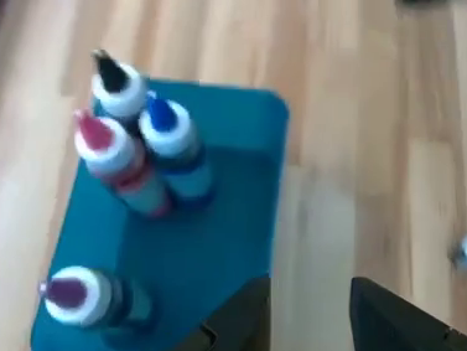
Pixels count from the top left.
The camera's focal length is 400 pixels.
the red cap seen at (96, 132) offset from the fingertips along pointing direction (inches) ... 4
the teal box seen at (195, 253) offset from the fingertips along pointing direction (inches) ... 7
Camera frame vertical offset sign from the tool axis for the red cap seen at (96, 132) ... up
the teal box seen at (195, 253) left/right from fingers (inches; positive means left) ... 3
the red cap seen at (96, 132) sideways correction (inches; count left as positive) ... 4
